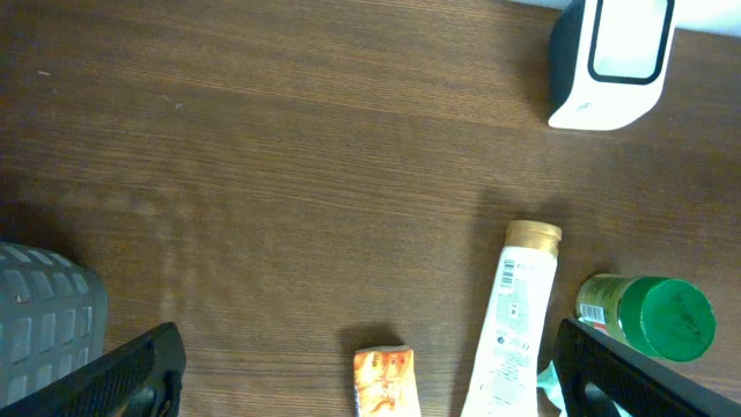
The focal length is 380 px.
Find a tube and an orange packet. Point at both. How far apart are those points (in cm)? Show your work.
Tube: at (505, 365), depth ~ 33.8 cm
Orange packet: at (387, 399), depth ~ 32.6 cm
Offset across the image ~ 11.0 cm
Depth offset = 33.8 - 32.6 = 1.2 cm
Distance = sqrt(offset across the image**2 + depth offset**2) = sqrt(11.0**2 + 1.2**2) = 11.1 cm
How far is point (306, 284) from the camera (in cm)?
35.8
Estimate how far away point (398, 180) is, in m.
0.38
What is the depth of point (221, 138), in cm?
37.0
